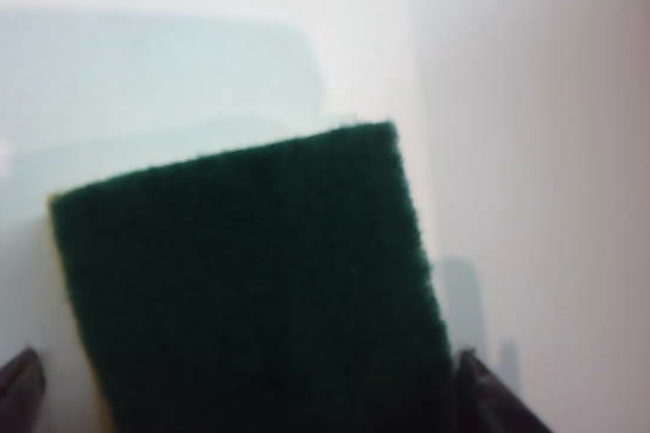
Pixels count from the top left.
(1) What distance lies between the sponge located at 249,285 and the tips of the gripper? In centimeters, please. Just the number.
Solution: 1.6
